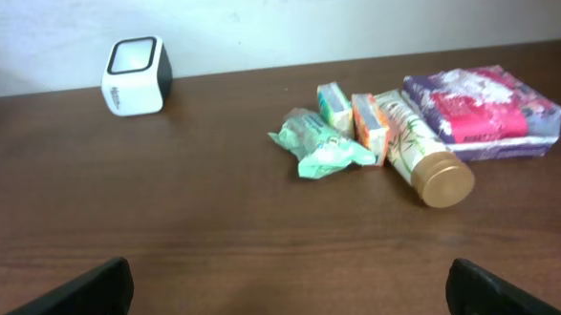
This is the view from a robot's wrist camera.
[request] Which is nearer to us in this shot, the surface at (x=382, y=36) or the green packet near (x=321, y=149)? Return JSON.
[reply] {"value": "green packet near (x=321, y=149)"}
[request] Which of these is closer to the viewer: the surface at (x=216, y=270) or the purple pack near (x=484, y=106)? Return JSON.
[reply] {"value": "surface at (x=216, y=270)"}
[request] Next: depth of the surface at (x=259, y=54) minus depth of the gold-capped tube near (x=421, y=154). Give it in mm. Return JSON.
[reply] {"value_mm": 316}
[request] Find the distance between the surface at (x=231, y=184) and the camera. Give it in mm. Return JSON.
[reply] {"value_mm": 354}
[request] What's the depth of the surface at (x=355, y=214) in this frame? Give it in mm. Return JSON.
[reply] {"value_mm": 300}
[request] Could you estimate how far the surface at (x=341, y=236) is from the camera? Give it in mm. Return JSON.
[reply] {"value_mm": 283}
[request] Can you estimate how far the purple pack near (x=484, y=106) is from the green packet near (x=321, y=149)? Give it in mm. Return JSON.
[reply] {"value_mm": 173}
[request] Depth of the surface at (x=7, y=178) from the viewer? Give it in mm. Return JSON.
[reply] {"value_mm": 410}
